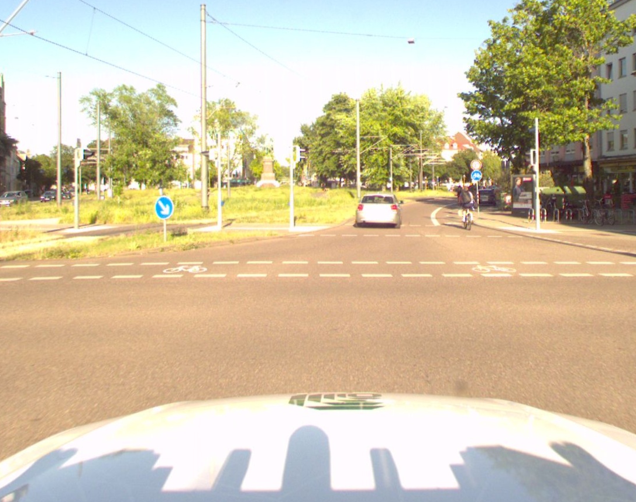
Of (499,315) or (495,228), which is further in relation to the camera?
(495,228)

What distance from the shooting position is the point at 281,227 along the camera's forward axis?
21891mm

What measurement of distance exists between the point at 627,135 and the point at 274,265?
44.5 meters

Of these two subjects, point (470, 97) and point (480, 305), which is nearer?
point (480, 305)

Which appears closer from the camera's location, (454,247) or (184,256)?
(184,256)

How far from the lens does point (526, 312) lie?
272 inches

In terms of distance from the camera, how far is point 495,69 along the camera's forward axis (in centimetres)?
3790

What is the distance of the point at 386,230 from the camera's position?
2108 centimetres

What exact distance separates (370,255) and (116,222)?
1522cm

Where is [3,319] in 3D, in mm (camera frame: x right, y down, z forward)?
(-3584, 746, 6692)

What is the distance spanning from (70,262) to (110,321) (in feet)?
20.0

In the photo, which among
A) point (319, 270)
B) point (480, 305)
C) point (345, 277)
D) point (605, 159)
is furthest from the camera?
point (605, 159)

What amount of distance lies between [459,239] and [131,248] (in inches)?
373

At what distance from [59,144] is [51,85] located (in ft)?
15.4

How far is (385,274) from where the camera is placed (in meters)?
9.82

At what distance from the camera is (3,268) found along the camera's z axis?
36.9 feet

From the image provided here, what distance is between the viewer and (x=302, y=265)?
11128mm

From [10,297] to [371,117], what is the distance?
72.1 m

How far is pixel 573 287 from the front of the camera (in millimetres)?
8545

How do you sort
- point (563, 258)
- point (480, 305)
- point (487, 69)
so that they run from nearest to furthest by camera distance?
point (480, 305) → point (563, 258) → point (487, 69)

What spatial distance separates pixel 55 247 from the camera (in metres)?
14.8

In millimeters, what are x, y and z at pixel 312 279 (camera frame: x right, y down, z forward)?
(-93, 425, 9233)

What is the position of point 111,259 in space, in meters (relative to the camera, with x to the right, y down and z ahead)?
(-4.50, 0.13, 12.58)
